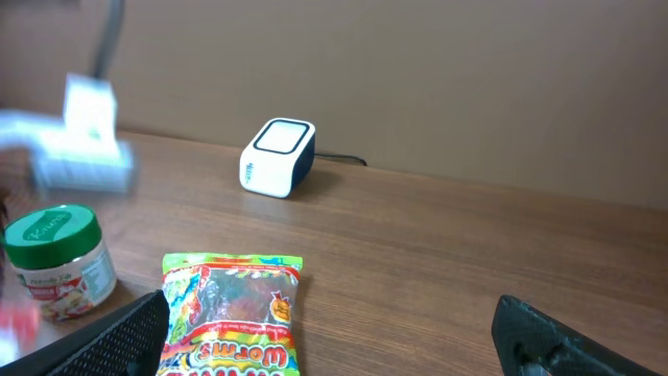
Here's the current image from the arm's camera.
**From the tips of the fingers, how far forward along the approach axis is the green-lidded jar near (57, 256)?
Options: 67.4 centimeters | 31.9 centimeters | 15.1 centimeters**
15.1 centimeters

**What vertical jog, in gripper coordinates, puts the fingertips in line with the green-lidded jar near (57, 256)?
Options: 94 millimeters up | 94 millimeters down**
94 millimeters down

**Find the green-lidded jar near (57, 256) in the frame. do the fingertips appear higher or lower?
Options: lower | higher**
lower

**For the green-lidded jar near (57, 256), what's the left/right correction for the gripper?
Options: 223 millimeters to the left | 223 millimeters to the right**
223 millimeters to the left

